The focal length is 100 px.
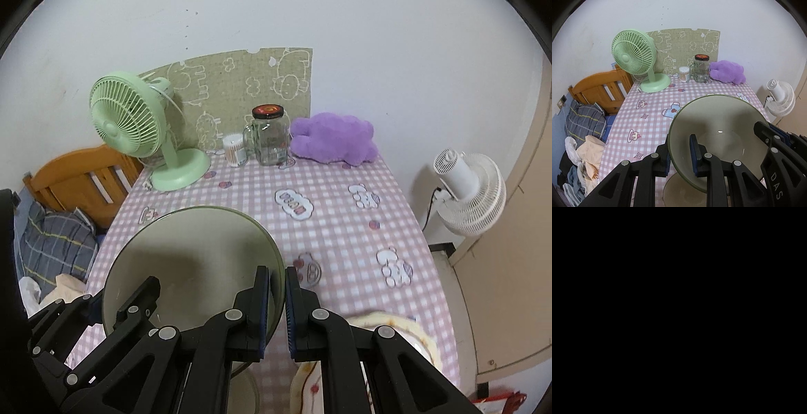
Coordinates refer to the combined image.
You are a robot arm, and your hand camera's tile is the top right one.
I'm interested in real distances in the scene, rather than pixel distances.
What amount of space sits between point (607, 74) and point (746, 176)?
79.2 cm

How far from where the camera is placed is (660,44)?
433mm

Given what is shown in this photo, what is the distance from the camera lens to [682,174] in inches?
2.83

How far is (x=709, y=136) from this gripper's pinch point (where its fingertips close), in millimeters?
47

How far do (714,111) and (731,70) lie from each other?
0.44 m

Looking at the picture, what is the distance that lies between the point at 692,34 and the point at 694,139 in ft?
1.70

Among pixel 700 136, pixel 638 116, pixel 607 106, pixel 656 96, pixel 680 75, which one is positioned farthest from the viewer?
pixel 607 106

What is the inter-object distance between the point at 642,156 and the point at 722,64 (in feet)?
1.85

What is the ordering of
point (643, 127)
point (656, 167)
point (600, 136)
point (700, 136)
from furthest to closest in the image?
point (600, 136) → point (643, 127) → point (700, 136) → point (656, 167)

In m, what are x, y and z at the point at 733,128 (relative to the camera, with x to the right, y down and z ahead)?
(0.081, 0.026, 0.134)

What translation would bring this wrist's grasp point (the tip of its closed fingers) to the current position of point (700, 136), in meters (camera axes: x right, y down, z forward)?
(0.031, 0.004, 0.013)

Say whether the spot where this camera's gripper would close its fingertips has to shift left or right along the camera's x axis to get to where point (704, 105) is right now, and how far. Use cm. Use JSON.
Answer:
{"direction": "right", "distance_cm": 3.5}

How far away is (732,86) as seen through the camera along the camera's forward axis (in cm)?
47.4

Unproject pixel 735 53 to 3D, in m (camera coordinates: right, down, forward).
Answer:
(0.324, -0.345, 0.442)

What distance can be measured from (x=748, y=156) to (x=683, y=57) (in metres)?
0.55

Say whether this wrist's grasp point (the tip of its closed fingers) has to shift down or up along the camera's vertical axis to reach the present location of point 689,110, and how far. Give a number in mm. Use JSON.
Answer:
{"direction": "up", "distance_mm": 36}

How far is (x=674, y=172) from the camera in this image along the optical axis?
0.23 metres

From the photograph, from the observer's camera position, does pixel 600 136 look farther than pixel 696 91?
Yes

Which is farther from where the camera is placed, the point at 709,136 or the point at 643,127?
the point at 643,127

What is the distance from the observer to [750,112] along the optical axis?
11.3cm

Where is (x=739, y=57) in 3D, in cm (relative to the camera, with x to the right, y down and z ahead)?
(36.7, -33.1, 45.8)

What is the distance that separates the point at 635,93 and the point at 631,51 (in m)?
0.25

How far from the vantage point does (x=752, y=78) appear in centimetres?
55.3

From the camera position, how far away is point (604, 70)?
0.51 meters

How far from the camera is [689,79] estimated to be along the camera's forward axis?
50.4 cm

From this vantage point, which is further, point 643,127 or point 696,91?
point 696,91

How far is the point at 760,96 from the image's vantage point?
66.7 cm
